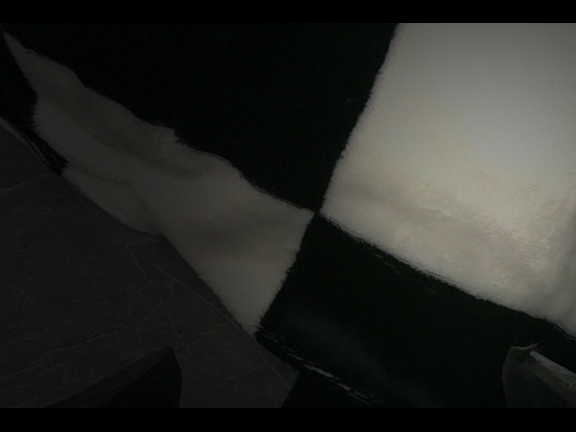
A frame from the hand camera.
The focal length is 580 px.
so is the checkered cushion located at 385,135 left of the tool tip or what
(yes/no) no
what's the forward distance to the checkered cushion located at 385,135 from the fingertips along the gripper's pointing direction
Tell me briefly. 7.2 cm.
